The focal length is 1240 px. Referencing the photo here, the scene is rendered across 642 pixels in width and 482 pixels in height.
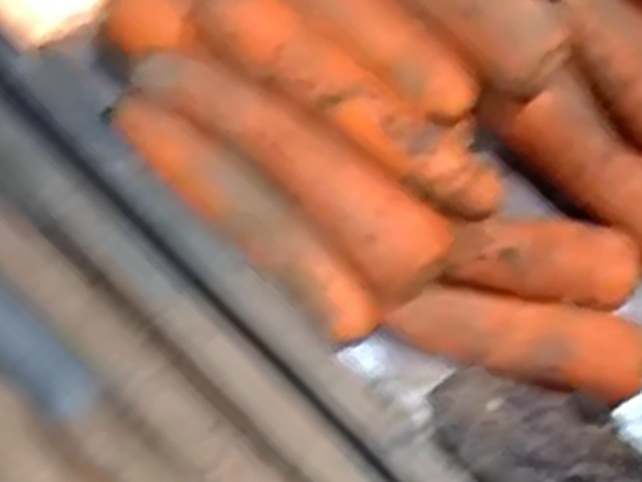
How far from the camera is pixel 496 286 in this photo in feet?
2.02

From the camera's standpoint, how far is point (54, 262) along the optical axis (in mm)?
632

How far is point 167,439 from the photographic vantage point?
605 mm

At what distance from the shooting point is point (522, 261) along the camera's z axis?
61.4cm

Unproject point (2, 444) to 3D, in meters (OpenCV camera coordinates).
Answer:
(-0.141, 0.091, 0.571)

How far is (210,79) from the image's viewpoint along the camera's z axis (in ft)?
2.05

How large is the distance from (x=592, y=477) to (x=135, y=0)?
34.1 centimetres

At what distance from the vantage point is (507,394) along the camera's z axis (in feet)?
2.02

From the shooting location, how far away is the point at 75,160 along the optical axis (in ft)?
1.98

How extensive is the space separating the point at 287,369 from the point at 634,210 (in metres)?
0.21

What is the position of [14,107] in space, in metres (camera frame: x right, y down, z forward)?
(-0.144, -0.063, 0.616)

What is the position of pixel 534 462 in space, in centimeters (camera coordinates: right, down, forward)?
(9.9, 10.3, 56.6)

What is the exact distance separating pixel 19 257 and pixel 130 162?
8.1 centimetres

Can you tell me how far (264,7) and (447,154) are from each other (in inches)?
4.49

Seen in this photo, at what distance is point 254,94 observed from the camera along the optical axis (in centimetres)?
61.6

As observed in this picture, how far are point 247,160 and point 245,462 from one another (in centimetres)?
14.5

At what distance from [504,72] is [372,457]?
20.3cm

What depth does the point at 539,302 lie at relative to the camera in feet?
2.01
